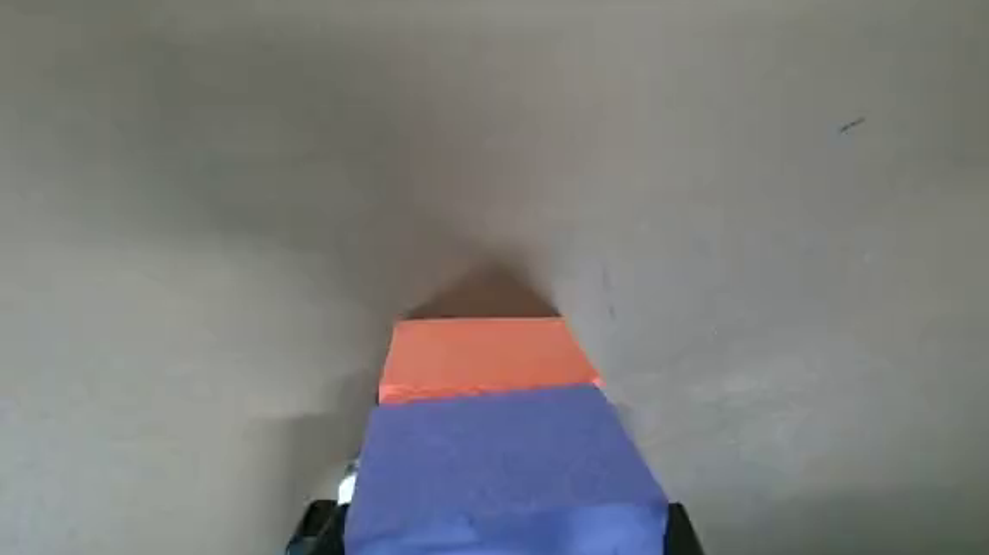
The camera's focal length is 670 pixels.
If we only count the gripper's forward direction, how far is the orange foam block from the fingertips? 4.3 cm
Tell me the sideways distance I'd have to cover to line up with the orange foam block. 2.4 cm left
